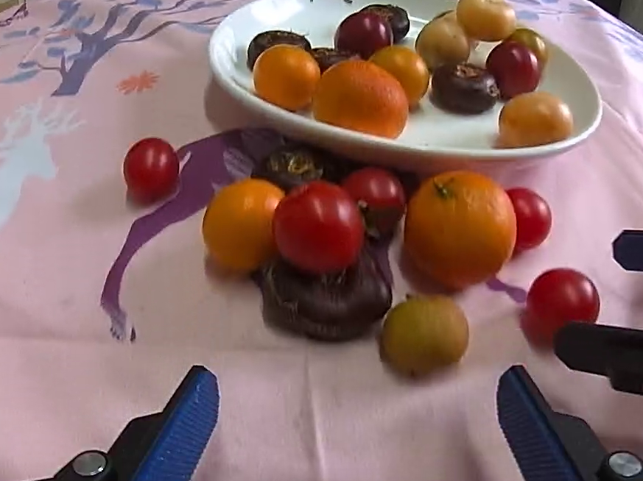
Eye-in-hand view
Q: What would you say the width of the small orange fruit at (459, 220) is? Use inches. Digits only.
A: 1.7
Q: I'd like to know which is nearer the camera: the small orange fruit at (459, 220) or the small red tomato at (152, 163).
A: small orange fruit
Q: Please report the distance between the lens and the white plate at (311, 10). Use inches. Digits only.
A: 13.1
